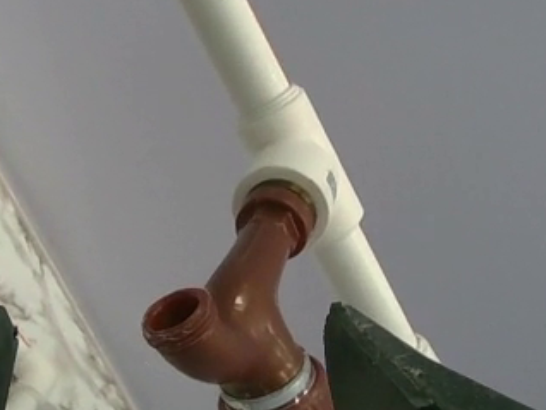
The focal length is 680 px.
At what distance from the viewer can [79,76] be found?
0.68 metres

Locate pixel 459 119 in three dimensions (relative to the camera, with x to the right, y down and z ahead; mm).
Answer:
(164, -76, 626)

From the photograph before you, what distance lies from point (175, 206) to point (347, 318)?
0.58m

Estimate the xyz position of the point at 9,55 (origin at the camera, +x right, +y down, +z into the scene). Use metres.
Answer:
(-0.276, -0.157, 0.684)

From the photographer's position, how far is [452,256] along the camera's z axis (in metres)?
0.67

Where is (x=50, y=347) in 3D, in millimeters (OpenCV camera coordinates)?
(-231, 148, 672)

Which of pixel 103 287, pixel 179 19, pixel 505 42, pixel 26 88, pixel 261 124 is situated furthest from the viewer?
pixel 103 287

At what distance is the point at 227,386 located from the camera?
0.19 metres

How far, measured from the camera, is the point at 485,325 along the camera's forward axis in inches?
26.81

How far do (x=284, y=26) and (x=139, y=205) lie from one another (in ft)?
0.77

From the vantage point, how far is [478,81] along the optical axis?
24.16 inches

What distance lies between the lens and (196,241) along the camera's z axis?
70.8 cm

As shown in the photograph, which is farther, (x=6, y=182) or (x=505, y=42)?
(x=6, y=182)

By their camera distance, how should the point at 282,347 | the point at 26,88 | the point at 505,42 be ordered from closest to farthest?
the point at 282,347 → the point at 505,42 → the point at 26,88

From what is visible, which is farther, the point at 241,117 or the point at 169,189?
the point at 169,189

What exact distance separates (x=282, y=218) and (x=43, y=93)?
20.78 inches

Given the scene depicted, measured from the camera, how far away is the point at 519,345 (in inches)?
26.82

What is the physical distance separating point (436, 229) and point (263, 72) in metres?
0.42

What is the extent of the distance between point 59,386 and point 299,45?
1.350 ft

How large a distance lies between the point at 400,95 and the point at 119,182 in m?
0.30

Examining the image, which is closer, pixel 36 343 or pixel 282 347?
pixel 282 347

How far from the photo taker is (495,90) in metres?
0.61

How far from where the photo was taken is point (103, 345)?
0.76 metres
